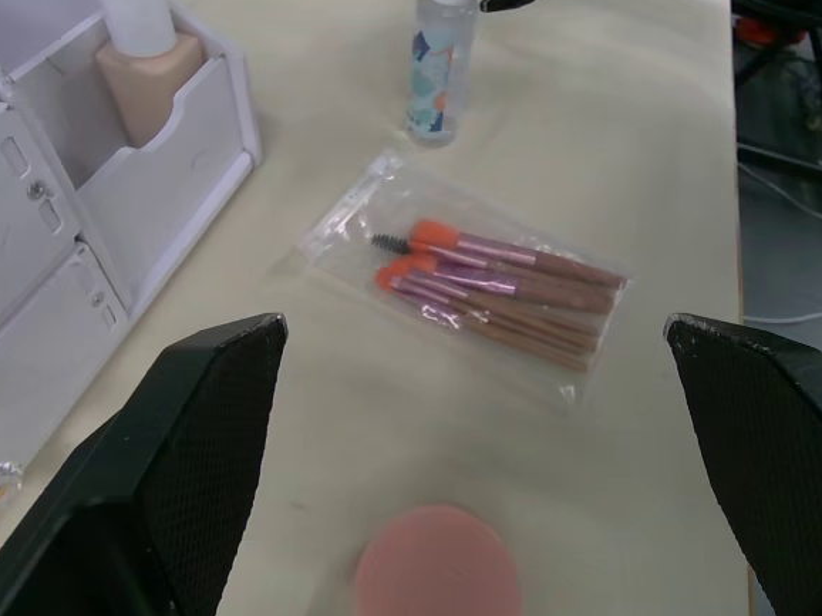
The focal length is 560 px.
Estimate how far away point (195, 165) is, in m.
0.25
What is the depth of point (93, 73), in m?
0.22
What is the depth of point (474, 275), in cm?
27.5
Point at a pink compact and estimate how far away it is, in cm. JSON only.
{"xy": [437, 589], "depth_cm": 18.2}
